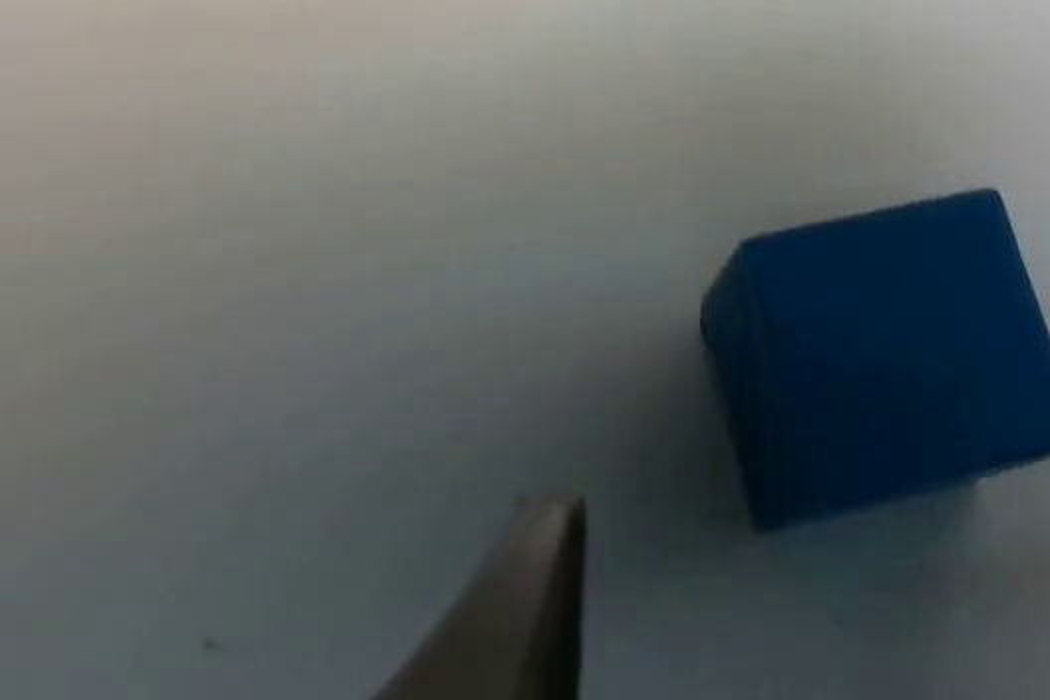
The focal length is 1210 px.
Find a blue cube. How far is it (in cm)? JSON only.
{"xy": [885, 362], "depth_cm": 20.3}
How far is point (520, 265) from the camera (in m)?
0.261
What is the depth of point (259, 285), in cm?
25.3
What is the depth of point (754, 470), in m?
0.232
